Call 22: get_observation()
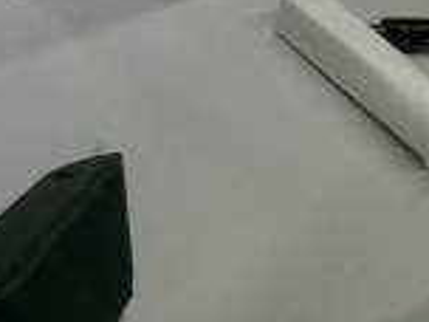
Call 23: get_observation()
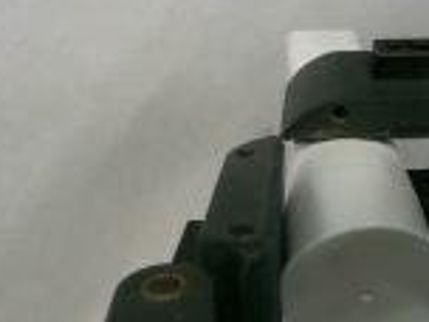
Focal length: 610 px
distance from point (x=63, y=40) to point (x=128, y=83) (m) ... 0.024
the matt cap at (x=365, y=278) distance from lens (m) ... 0.082
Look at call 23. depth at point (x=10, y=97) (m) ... 0.192
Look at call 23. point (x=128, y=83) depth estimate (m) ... 0.200
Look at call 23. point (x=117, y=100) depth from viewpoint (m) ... 0.198
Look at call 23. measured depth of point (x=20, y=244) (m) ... 0.181
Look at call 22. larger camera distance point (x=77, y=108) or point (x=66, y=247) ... point (x=77, y=108)
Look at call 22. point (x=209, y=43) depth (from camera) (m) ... 0.243
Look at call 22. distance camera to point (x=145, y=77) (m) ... 0.225
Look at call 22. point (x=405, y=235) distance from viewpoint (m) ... 0.193
